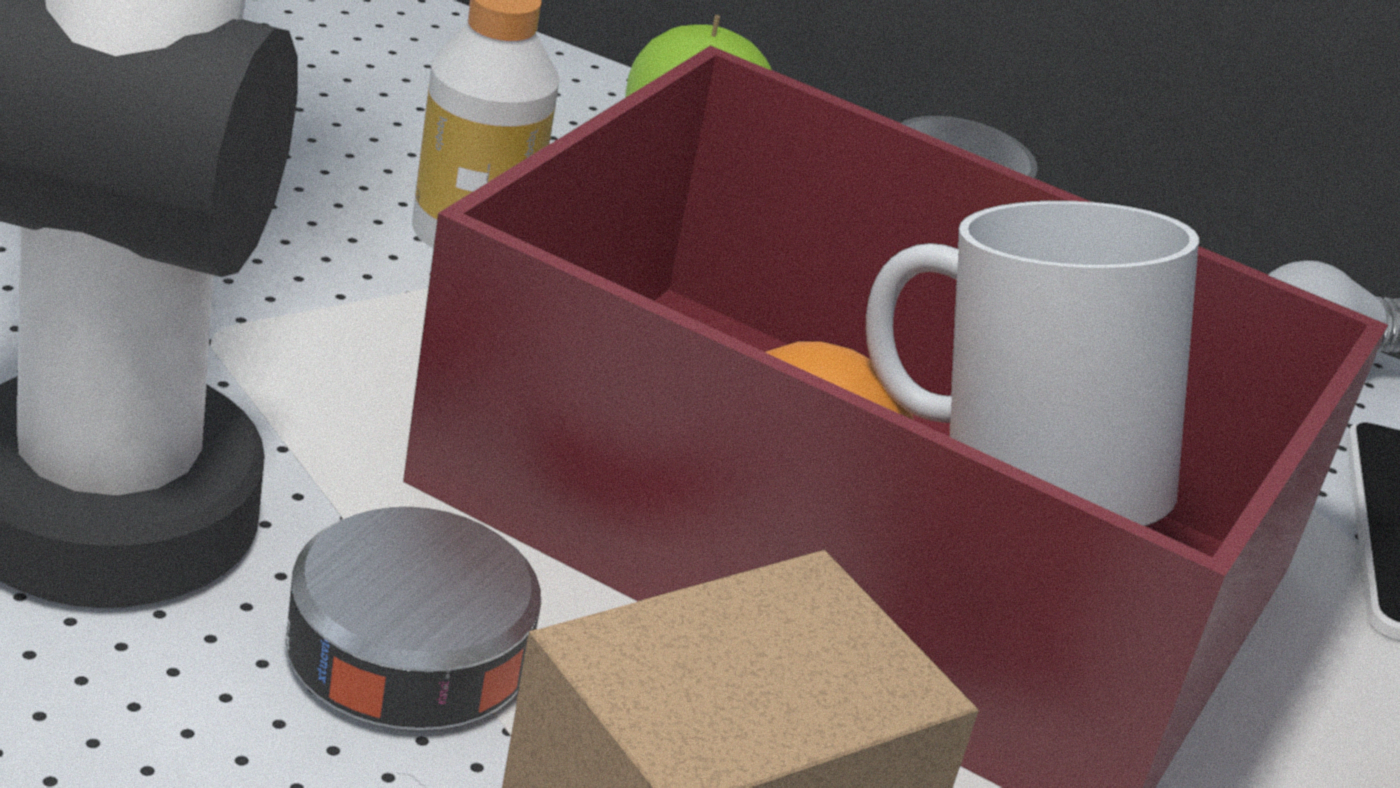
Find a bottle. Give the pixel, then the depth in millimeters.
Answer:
[483, 106], 976 millimeters

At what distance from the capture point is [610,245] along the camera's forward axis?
0.942 metres

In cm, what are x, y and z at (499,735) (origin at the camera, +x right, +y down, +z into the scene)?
(-6.8, 11.5, 77.2)

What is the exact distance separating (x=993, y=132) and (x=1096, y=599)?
0.358 meters

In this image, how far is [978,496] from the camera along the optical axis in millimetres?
747

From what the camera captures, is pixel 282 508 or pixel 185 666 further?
pixel 282 508

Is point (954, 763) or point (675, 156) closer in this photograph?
point (954, 763)

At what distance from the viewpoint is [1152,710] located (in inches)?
29.47

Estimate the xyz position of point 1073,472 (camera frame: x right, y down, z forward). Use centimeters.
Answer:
(12.8, 2.7, 78.2)

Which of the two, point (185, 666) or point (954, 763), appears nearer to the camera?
point (954, 763)

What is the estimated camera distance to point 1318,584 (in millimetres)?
928

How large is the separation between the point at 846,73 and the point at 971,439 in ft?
2.242

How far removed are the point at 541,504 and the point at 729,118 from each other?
21.1 cm

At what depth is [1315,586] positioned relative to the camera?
927mm

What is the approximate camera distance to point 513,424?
83.5 centimetres

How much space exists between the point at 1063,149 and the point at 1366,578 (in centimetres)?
53.0

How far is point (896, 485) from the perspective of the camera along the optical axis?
2.498 ft

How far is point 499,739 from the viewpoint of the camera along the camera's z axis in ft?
2.526
